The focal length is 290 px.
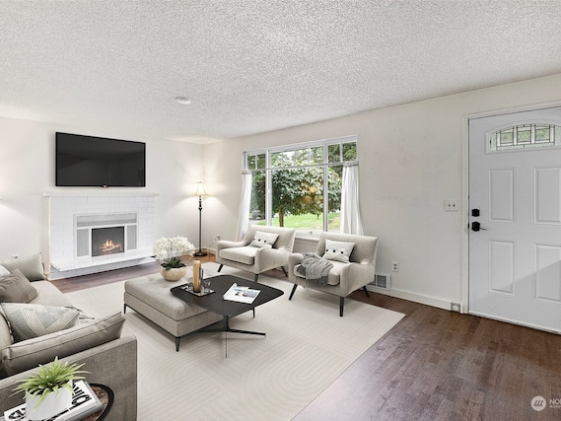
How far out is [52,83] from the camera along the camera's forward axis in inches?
122

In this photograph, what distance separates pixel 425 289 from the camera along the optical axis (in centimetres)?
358

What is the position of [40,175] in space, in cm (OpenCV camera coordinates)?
(-376, -56, 473)

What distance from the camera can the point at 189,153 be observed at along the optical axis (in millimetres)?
6527

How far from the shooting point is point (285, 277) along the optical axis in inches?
187

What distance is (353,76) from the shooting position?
287cm

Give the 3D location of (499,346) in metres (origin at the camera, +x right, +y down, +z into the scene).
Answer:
(1.96, 1.22, 2.57)

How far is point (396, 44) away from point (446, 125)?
156 cm

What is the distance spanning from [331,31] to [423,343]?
271 cm

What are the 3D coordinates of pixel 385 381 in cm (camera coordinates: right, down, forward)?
(77, 124, 211)

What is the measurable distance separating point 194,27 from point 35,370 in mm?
2154

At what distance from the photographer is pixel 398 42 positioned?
2233 millimetres

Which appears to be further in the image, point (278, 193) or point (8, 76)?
point (278, 193)

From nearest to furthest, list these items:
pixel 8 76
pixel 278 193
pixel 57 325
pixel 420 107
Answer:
1. pixel 57 325
2. pixel 8 76
3. pixel 420 107
4. pixel 278 193

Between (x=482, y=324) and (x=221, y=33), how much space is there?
11.9 feet

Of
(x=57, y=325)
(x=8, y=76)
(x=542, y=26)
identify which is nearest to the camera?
(x=57, y=325)

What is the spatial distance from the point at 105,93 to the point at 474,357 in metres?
4.50

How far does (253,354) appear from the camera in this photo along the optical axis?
2.49 metres

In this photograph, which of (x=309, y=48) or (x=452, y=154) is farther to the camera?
(x=452, y=154)

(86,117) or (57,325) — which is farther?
(86,117)

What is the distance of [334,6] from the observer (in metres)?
1.81

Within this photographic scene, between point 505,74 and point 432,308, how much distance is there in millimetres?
2597

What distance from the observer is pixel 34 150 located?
4655mm
